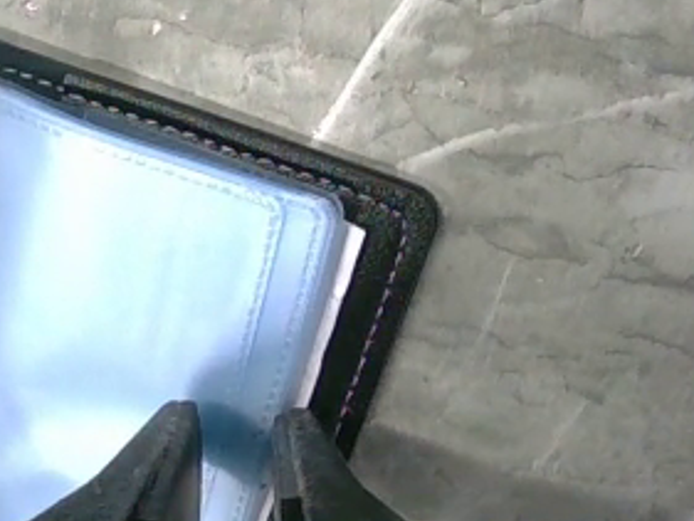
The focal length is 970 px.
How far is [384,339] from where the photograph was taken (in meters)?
0.145

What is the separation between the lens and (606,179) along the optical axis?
132 millimetres

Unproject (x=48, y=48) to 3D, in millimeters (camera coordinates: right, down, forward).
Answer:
(-45, -32, 145)

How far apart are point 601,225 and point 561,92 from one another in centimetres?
1.9

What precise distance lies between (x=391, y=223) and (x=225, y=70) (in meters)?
0.032

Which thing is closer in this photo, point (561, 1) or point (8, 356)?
point (561, 1)

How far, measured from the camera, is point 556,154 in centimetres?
13.2

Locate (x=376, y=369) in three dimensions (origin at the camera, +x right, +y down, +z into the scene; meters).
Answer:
(0.004, 0.016, 0.147)

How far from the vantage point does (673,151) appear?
0.129 metres

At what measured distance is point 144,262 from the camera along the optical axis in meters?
0.146

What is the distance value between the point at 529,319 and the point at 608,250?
0.048 feet

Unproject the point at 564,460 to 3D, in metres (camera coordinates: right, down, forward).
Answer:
(0.032, 0.030, 0.145)

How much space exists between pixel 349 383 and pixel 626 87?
0.057m

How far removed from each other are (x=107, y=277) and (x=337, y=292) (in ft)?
0.119

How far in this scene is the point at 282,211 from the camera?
138 mm

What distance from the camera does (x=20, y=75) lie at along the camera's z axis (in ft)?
0.477

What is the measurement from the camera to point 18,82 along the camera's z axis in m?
0.146

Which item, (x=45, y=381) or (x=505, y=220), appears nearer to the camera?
(x=505, y=220)

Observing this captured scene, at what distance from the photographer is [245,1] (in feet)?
0.445

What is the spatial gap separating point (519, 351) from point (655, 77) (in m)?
0.042
